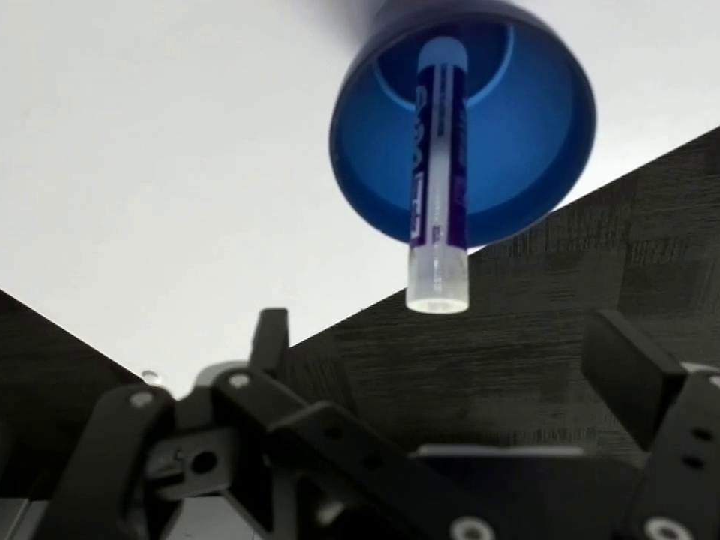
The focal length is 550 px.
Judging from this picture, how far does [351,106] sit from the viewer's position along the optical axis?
18.6 centimetres

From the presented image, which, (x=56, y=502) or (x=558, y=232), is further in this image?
(x=558, y=232)

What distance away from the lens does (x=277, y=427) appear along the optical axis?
3.63 inches

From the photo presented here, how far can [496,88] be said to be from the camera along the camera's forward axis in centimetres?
21.7

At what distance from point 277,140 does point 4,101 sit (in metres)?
0.129

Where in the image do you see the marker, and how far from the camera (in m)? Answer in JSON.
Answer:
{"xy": [439, 172], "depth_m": 0.174}

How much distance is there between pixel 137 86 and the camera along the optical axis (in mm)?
244

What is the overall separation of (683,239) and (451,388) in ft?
2.080

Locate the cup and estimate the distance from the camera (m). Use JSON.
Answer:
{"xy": [523, 157], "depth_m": 0.189}

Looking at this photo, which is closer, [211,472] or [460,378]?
[211,472]

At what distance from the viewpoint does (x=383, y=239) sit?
29.8 cm

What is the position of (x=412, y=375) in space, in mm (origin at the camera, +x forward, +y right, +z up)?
(1401, 131, -267)

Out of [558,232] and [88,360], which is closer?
[558,232]

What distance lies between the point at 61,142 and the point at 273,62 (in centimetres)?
11.6

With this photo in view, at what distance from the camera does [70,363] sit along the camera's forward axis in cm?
142.7

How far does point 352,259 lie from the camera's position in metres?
0.308

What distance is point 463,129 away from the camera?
0.599 feet

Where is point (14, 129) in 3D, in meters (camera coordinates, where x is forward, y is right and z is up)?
(0.260, -0.168, 0.068)

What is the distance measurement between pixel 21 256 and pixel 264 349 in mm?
259
